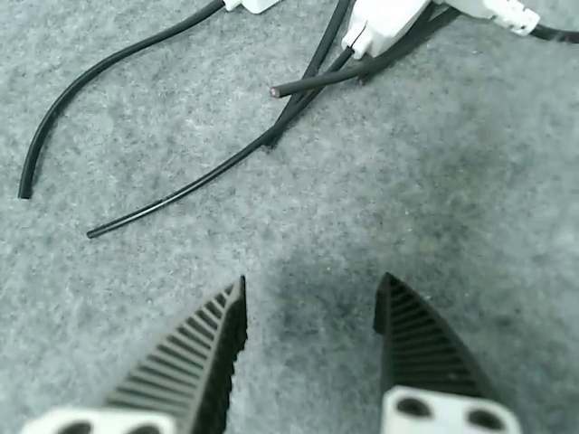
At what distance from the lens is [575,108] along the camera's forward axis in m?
0.133

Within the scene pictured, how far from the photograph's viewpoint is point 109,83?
0.154m

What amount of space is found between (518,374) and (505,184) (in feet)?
0.184

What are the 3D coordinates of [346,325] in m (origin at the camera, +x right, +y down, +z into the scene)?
(0.020, 0.034, 0.124)

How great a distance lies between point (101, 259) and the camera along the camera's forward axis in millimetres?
140

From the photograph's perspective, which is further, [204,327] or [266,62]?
[266,62]

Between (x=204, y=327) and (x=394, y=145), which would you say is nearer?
(x=204, y=327)

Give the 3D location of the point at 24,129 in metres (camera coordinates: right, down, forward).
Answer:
(-0.095, -0.031, 0.154)

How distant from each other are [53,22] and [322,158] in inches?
4.79

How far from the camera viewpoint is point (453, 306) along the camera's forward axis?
4.78 inches

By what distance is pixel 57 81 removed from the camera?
0.157 meters

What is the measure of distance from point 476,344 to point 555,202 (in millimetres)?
51

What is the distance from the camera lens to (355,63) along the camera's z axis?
14.3 cm

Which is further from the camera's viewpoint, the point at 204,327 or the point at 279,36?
the point at 279,36

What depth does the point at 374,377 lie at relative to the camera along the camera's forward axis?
4.70 inches

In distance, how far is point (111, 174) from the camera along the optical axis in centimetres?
14.6

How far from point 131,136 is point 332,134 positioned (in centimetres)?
7.2

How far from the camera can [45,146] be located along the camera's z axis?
0.497ft

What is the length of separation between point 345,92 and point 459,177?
47 millimetres

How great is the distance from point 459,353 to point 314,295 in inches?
1.99

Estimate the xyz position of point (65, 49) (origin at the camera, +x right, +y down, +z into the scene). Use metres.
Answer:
(-0.083, -0.064, 0.160)
